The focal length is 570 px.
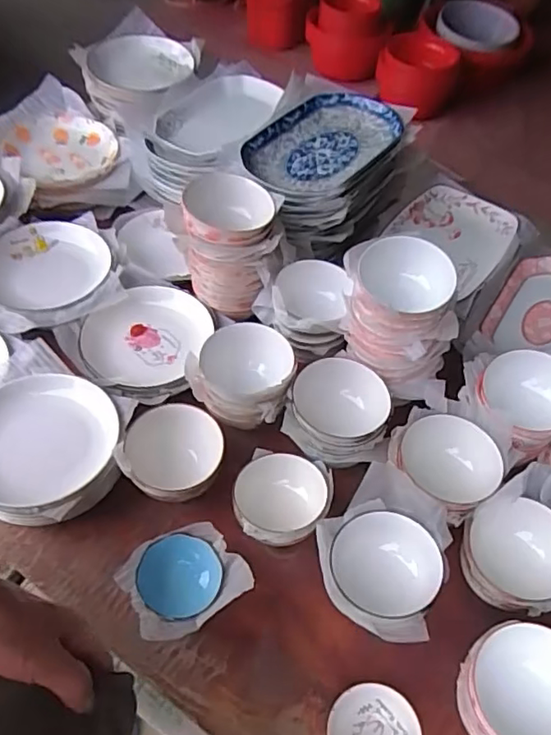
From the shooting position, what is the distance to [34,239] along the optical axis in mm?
1006

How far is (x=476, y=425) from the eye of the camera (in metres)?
0.727

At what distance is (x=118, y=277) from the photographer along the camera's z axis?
0.966m

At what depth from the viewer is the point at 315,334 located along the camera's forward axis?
0.851 m

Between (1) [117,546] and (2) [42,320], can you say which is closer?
(1) [117,546]

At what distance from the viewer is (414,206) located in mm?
1061

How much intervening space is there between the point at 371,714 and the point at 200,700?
19.2cm

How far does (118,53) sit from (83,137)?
0.737 feet

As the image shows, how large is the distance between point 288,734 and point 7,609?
0.369 meters

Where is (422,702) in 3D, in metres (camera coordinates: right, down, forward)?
(0.169, 0.386, 0.623)

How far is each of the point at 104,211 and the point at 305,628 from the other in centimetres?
83.5

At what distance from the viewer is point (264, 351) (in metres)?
0.808

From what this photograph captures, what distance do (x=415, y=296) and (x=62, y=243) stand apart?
600mm

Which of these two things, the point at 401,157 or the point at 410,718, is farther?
the point at 401,157

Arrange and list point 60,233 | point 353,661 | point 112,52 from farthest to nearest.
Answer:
point 112,52 → point 60,233 → point 353,661

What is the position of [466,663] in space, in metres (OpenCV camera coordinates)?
(0.204, 0.315, 0.577)

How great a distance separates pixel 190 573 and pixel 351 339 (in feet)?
1.225

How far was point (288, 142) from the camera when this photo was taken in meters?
1.044

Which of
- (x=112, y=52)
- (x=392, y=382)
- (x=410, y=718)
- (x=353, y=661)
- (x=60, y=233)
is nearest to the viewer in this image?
(x=410, y=718)

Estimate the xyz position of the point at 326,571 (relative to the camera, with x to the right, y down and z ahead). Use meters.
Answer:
(0.058, 0.233, 0.633)

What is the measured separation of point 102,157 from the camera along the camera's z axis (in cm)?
117.6

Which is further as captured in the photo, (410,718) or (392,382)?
(392,382)

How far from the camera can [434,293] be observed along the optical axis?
0.771m
